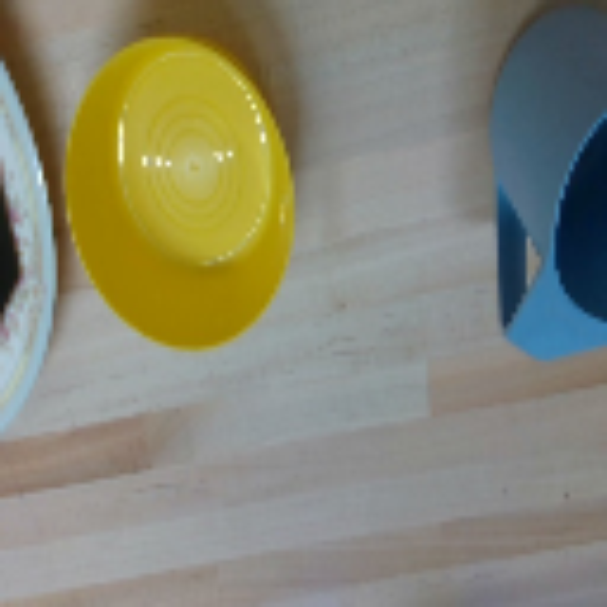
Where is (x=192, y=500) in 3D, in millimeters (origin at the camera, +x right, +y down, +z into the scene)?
(-77, 102, 405)

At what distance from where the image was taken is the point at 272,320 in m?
0.354

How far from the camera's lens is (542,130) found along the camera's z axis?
24.6 cm

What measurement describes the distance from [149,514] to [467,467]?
8.63 inches

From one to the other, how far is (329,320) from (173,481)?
0.462ft

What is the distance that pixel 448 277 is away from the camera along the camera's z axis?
344 millimetres

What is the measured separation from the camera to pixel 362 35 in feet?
0.969

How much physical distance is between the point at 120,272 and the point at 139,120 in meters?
0.061

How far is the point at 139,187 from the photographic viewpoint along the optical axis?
32.2cm

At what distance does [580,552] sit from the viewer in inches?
16.64

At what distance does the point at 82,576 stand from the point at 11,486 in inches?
2.90

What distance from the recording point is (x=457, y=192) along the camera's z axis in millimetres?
326

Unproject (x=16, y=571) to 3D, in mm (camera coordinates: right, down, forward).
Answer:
(-209, 147, 430)

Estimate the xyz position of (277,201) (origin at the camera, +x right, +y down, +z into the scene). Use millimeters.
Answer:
(-15, -41, 315)

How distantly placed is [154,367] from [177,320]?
60 millimetres

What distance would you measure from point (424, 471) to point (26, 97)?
0.294 metres

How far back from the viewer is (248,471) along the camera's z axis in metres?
0.397

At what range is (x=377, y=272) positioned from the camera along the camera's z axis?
34.3 centimetres
